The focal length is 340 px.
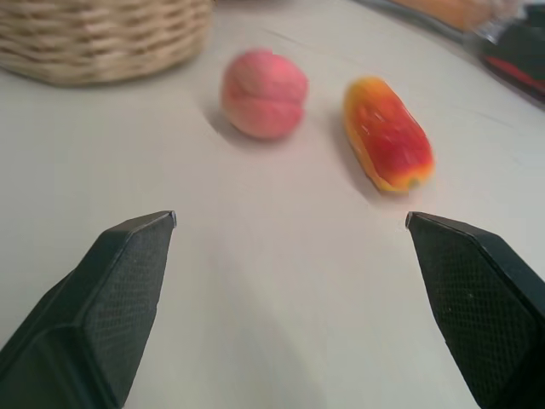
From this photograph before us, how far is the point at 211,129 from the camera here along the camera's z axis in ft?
0.80

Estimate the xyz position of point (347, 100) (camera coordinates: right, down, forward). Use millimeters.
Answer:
(63, -81, 263)

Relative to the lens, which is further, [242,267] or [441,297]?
[242,267]

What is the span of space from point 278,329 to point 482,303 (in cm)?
9.9

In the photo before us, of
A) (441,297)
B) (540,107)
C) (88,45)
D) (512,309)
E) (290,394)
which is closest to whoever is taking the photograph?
(512,309)

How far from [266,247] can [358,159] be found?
111mm

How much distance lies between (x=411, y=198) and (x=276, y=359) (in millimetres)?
149

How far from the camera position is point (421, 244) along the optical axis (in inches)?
3.73

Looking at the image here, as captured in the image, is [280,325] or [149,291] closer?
[149,291]

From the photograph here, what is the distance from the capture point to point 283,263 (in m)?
0.18

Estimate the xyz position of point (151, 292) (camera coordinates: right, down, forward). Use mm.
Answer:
(-29, 22, 83)

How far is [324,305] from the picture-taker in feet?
0.53

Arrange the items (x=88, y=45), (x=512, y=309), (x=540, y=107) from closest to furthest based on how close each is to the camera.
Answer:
(x=512, y=309)
(x=88, y=45)
(x=540, y=107)

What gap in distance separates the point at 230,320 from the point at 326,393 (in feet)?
0.16

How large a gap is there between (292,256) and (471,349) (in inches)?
4.51

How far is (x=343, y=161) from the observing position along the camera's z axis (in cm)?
24.9

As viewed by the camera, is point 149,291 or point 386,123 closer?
point 149,291

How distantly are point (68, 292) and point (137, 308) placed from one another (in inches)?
0.73

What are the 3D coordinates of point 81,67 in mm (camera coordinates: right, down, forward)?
(-125, -92, 224)

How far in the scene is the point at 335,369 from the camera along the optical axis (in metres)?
0.14

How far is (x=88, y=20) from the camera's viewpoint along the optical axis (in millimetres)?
206

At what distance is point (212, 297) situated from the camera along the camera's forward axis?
0.506 ft

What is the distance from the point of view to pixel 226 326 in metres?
0.15
